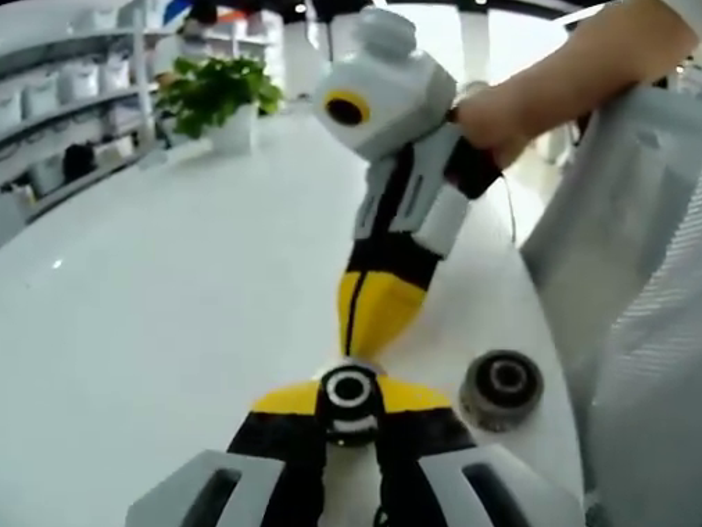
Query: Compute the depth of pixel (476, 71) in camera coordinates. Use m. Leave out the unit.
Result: 3.695
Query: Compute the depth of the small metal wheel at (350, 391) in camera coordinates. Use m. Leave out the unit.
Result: 0.127
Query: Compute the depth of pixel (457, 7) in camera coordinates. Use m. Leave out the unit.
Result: 3.167
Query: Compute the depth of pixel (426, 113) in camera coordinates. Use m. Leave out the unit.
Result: 0.140
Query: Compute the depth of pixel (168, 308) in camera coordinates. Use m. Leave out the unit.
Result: 0.201
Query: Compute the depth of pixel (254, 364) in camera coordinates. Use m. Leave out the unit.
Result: 0.160
